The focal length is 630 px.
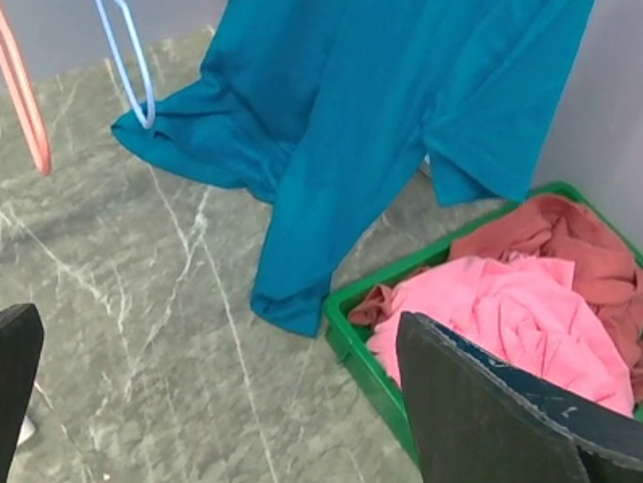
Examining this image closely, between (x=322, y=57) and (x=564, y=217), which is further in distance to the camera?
(x=564, y=217)

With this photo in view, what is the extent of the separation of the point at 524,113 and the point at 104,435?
41.9cm

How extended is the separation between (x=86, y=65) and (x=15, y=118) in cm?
13.0

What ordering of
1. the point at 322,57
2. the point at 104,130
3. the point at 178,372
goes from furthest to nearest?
1. the point at 104,130
2. the point at 322,57
3. the point at 178,372

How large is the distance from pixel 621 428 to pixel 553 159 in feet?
2.520

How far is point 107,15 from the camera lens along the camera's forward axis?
74.6 cm

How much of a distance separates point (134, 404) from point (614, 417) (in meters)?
0.513

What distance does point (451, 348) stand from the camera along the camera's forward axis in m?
0.118

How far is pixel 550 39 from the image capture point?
17.01 inches

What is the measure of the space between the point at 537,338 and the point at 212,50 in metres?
0.486

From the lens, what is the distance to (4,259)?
58.6 cm

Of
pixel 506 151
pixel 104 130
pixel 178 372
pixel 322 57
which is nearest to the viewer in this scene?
pixel 506 151

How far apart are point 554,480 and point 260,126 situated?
0.707 metres

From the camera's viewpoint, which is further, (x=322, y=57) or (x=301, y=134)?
(x=301, y=134)

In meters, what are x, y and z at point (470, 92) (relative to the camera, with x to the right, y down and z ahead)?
(0.106, -0.107, 0.472)

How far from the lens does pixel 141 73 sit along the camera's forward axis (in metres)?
0.780

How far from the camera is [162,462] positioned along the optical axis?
52.5cm

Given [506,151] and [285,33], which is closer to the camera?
[506,151]

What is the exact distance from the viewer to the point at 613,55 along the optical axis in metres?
0.702

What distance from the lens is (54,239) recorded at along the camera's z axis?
2.016 ft

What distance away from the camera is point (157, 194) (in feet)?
2.239

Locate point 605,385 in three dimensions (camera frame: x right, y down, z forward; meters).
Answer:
(0.264, 0.135, 0.626)

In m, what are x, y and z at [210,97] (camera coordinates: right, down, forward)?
(-0.135, -0.175, 0.762)
